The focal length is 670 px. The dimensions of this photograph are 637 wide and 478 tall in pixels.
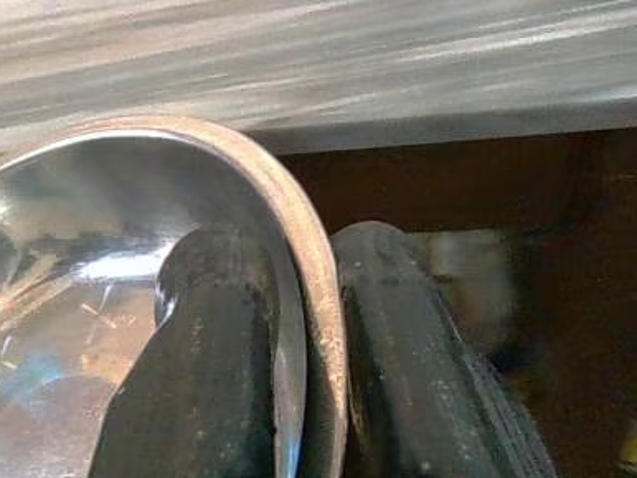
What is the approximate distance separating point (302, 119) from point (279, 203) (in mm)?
205

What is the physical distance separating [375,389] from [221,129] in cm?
7.5

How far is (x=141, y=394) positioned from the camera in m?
0.064

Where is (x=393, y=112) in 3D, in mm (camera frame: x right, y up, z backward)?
(32, 56, -301)

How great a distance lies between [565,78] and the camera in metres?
0.310

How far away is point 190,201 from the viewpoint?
144 mm

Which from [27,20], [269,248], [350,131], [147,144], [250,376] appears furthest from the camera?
[27,20]

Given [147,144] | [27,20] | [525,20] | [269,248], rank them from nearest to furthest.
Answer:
[269,248]
[147,144]
[525,20]
[27,20]

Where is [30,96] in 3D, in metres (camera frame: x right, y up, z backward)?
(-0.163, 0.081, -0.364)

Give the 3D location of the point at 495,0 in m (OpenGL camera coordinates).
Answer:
(0.101, 0.138, -0.398)

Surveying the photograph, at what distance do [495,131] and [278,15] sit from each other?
0.603 ft

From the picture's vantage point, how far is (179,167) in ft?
0.455

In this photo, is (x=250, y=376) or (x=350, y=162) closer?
(x=250, y=376)

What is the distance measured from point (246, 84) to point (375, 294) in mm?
281

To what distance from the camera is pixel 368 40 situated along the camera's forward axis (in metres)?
0.371

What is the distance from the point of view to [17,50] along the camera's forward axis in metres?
0.433

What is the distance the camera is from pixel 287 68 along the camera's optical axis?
0.352m

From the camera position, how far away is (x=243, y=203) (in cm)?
12.2

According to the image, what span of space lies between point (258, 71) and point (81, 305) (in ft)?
0.718

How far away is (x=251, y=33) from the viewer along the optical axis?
400 millimetres

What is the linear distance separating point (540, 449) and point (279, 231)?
0.049 m

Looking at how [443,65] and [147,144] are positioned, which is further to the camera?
[443,65]

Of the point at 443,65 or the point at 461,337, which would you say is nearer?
the point at 461,337
